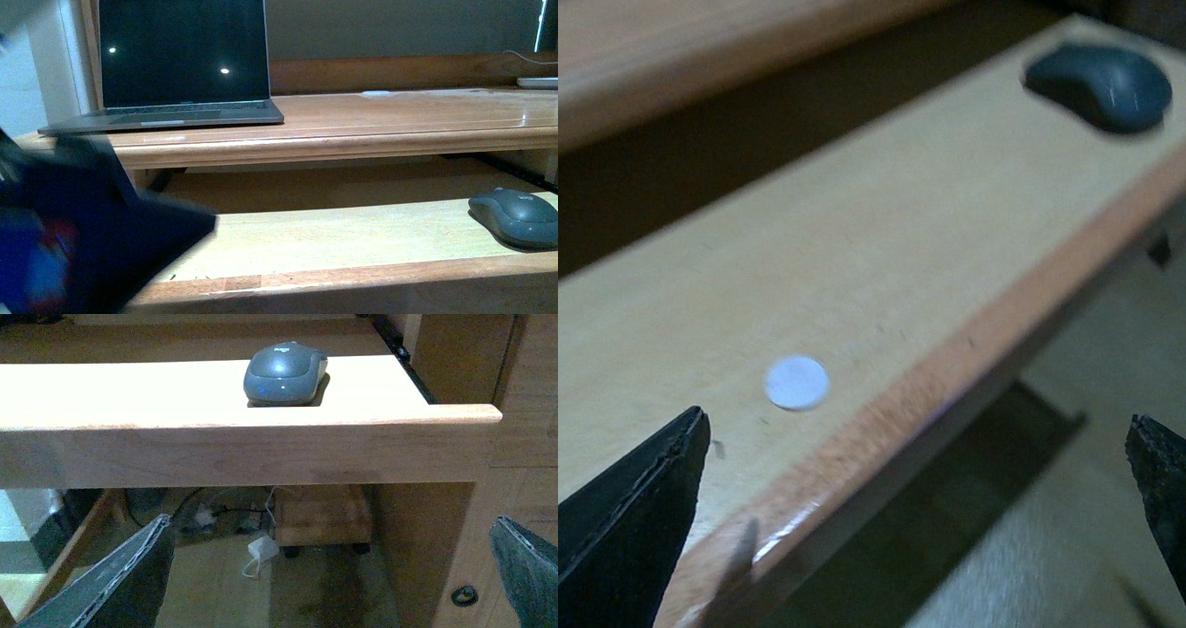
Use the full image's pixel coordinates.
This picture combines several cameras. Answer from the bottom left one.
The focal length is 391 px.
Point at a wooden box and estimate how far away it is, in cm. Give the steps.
Position in the image: (322, 517)
Edges: (274, 517), (370, 512)
Apparent span = √((370 − 274)² + (517 − 512)²) = 96 px
True span ≈ 27.1 cm
Distance = focal length × true span / apparent span = 391 × 27.1 / 96 = 110.4 cm
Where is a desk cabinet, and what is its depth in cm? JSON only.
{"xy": [531, 449], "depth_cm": 46.1}
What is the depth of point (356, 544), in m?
1.093
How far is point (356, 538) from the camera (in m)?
1.073
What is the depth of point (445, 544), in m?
0.604
